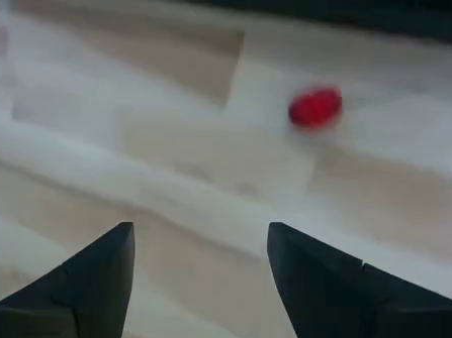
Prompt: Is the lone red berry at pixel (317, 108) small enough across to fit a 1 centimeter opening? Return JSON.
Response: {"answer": false}

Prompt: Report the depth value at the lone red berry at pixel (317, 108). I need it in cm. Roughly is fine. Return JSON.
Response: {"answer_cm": 16}

